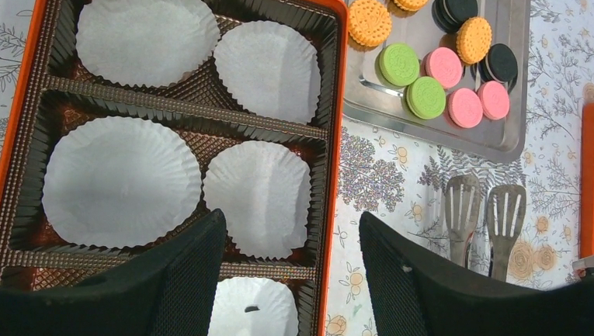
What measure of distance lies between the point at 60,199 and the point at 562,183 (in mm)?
528

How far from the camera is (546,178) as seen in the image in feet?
1.32

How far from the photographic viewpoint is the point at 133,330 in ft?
0.22

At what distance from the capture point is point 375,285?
0.402 feet

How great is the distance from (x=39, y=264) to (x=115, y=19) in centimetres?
17.6

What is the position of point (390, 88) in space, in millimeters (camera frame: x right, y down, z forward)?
(95, -80, 341)

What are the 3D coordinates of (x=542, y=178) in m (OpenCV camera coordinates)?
(0.299, 0.012, 0.401)

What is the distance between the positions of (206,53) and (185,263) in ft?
0.66

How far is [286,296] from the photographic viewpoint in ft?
0.87

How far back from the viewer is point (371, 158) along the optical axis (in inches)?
12.73

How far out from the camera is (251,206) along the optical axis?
27.2cm

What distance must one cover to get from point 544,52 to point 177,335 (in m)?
0.53

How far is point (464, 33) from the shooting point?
359 mm

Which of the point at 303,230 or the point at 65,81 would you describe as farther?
the point at 303,230

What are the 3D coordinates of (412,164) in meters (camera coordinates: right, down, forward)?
(0.118, -0.004, 0.339)

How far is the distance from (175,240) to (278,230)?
0.559 feet

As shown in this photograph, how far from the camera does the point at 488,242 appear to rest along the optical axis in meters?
0.36

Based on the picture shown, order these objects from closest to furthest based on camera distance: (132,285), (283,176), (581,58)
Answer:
1. (132,285)
2. (283,176)
3. (581,58)

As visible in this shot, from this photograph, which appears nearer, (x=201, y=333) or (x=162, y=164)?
(x=201, y=333)

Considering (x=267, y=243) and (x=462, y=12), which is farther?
(x=462, y=12)

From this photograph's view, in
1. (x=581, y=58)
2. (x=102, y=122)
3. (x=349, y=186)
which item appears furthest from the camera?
(x=581, y=58)

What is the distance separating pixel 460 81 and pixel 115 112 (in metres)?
0.35

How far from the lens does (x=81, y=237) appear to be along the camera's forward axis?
220mm
